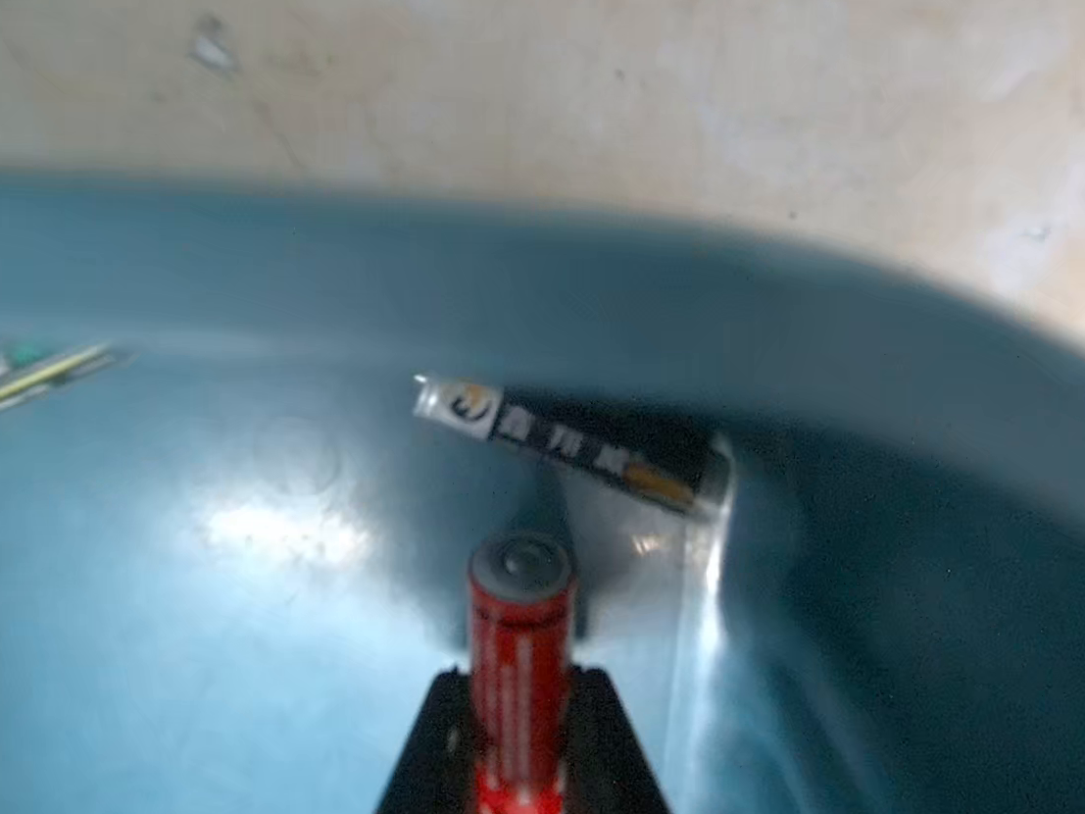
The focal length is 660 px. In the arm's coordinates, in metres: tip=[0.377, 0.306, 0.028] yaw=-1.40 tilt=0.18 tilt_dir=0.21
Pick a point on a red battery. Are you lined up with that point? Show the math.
Red battery: at (522, 613)
Where the gripper would land: (522, 717)
Offset right in the picture: about -0.001 m
Offset up in the picture: about 0.025 m
Picture right, in the arm's axes = (cos(yaw), sin(yaw)) = (cos(-1.40), sin(-1.40)) = (0.170, -0.985)
Picture up, in the arm's axes = (-sin(yaw), cos(yaw)) = (0.985, 0.170)
Move = offset right * picture right + offset up * picture up = -0.001 * (0.170, -0.985) + 0.025 * (0.985, 0.170) = (0.024, 0.005) m
Target = tip + move = (0.377, 0.306) + (0.024, 0.005) = (0.401, 0.311) m
Distance to move = sqrt(0.024^2 + 0.005^2) = 0.025 m
Lined up (within 0.02 m)? 0.025 >= 0.02, so no
